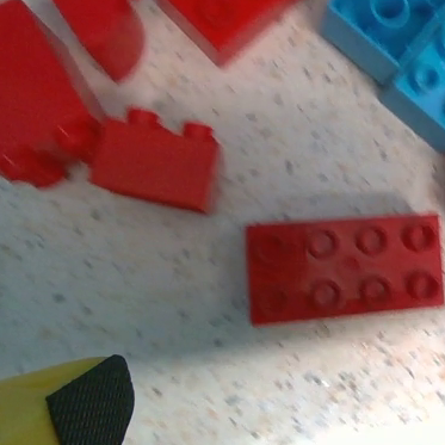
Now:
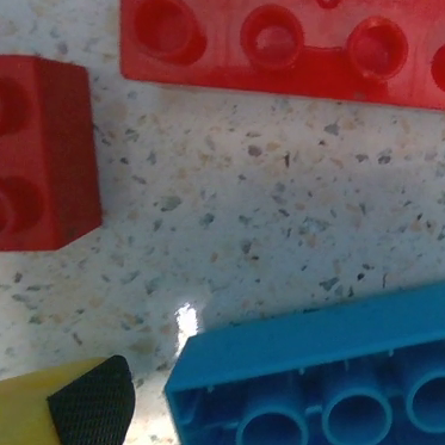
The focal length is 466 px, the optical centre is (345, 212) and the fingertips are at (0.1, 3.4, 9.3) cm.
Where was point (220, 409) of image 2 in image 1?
out of view
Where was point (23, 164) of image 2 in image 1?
[430, 265]
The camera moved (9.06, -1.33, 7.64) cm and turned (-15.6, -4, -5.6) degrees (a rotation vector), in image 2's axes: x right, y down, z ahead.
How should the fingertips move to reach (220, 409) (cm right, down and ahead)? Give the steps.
Same point in image 1: out of view, so can't triangulate
Depth by eye: about 8.9 cm
Right of the camera = (x - centre x) * depth / focal length = (220 - 345) * 8.9 / 466 = -2.4 cm
Down from the camera = (y - centre y) * depth / focal length = (409 - 212) * 8.9 / 466 = 3.8 cm
Offset = (right, down, depth) - fingertips = (-2.4, 3.8, 8.9) - (0.1, 3.4, 9.3) = (-2.5, 0.4, -0.4) cm
Between the fingers? maybe
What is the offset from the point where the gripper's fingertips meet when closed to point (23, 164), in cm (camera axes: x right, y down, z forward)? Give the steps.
Same point in image 1: (430, 265)
Lens distortion: small
With the camera's turn undone = (430, 265) rotated by (15.6, 4, 5.6) degrees = (465, 147)
Disparity in x = 465 - 23 = 442 px
Pixels from centre = 465 - 345 = 120 px
Depth = (focal length * move right - pixels from centre * move ahead) / disparity = (466 * 9.06 - 120 * 7.64) / 442 = (4221.96 - 916.8) / 442 = 3305.16 / 442 = 7.5 cm
Right of the camera = (x - centre x) * depth / focal length = (23 - 345) * 7.5 / 466 = -5.2 cm
Down from the camera = (y - centre y) * depth / focal length = (164 - 212) * 7.5 / 466 = -0.8 cm
Offset = (right, down, depth) - fingertips = (-5.2, -0.8, 7.5) - (0.1, 3.4, 9.3) = (-5.3, -4.2, -1.8) cm
Between the fingers? no
